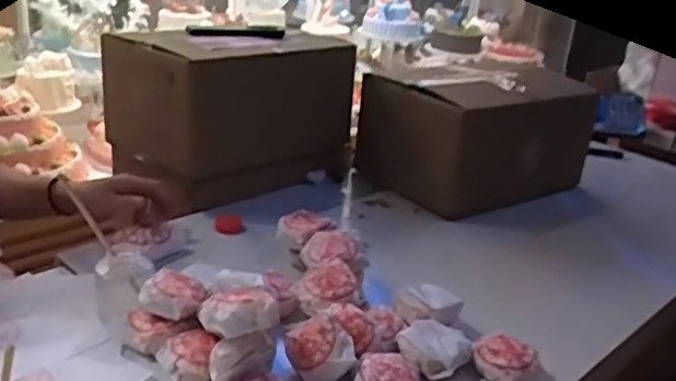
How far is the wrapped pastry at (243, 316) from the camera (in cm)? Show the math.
Opposite edges: (197, 317), (278, 304)
Actual size ≈ 7.9 cm
Size in the image = √((278 − 197)² + (317 − 304)²) = 82 px
Focal length ≈ 700 px
Depth = focal length × actual size / size in the image = 700 × 7.9 / 82 = 67.4 cm
